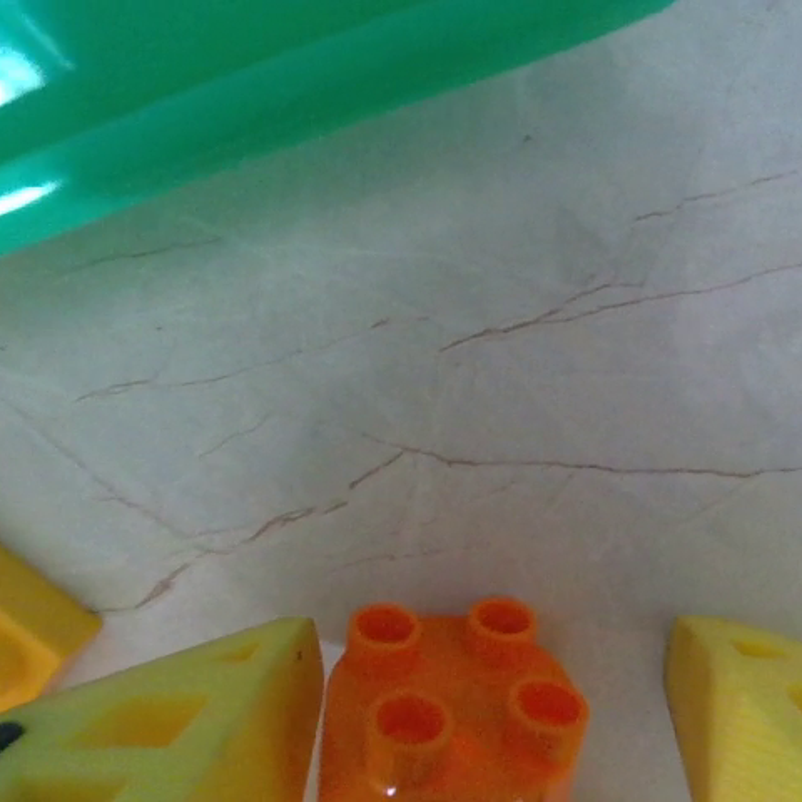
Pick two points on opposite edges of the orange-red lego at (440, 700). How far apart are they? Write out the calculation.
Real size: about 3.1 cm
Edges: (326, 700), (583, 700)
Size in pixels = 583 - 326 = 257 px
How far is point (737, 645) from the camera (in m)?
0.079
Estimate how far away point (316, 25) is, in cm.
7.5
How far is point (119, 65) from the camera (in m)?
0.079
